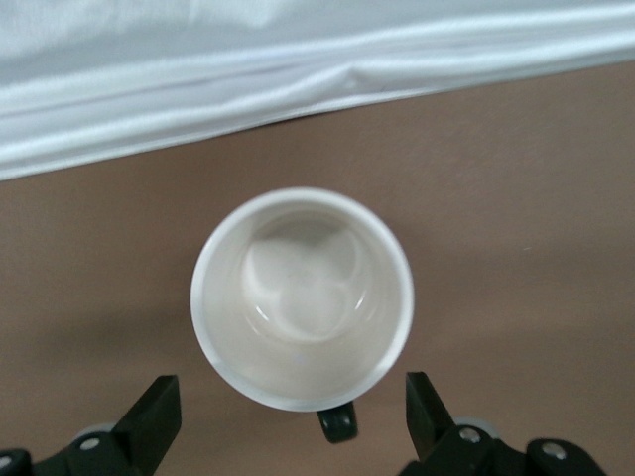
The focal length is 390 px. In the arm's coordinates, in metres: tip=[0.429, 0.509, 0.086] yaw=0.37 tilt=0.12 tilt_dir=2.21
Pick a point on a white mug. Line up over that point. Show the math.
White mug: pixel (303, 302)
Where the gripper would land: (305, 334)
Offset right in the image ≈ -0.002 m
Offset up in the image ≈ 0.020 m
Image right, in the arm's axes = (cos(yaw), sin(yaw)) = (cos(0.37), sin(0.37)) = (0.932, 0.362)
Image up, in the arm's axes = (-sin(yaw), cos(yaw)) = (-0.362, 0.932)
Move = offset right × image right + offset up × image up = -0.002 × (0.932, 0.362) + 0.020 × (-0.362, 0.932) = (-0.009, 0.018) m
New position = tip + move = (0.429, 0.509) + (-0.009, 0.018) = (0.420, 0.527) m
Distance to move = √((-0.009)² + 0.018²) = 0.02012 m
Already lined up (within 0.02 m)? 0.02012 ≥ 0.02, so no
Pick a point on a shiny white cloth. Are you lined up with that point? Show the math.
Shiny white cloth: pixel (104, 79)
Where the gripper would land: (305, 334)
Offset right in the image ≈ -0.119 m
Offset up in the image ≈ 0.158 m
Image right, in the arm's axes = (cos(yaw), sin(yaw)) = (cos(0.37), sin(0.37)) = (0.932, 0.362)
Image up, in the arm's axes = (-sin(yaw), cos(yaw)) = (-0.362, 0.932)
Move = offset right × image right + offset up × image up = -0.119 × (0.932, 0.362) + 0.158 × (-0.362, 0.932) = (-0.168, 0.104) m
New position = tip + move = (0.429, 0.509) + (-0.168, 0.104) = (0.261, 0.613) m
Distance to move = √((-0.168)² + 0.104²) = 0.198 m
Lined up (within 0.02 m)? 0.198 ≥ 0.02, so no
